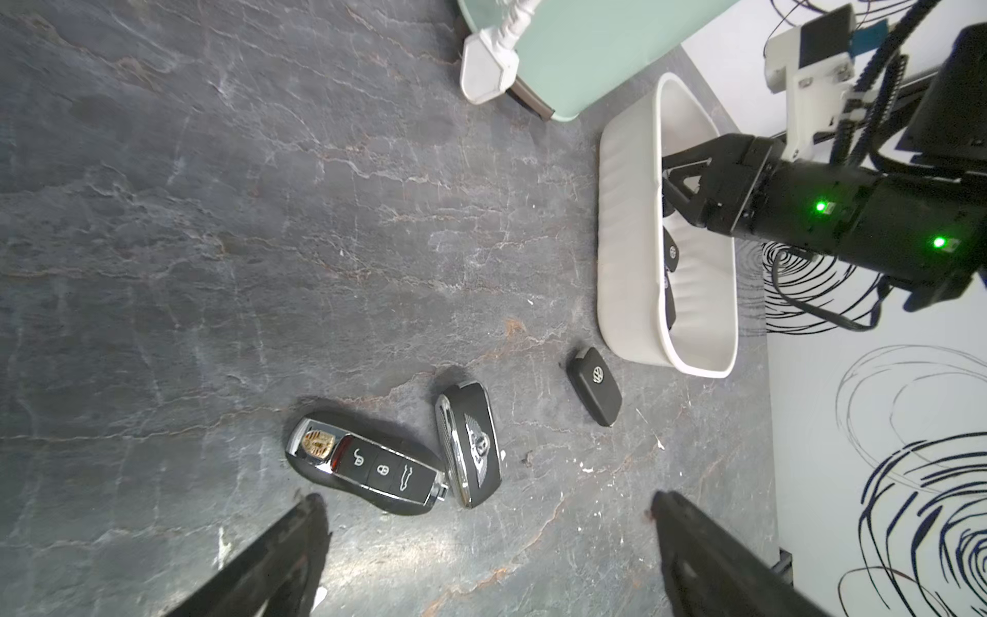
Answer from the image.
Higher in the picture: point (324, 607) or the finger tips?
The finger tips.

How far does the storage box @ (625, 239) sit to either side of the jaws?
11.2 cm right.

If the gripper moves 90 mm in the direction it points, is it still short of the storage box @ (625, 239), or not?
Yes.

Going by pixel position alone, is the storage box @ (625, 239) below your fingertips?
No.

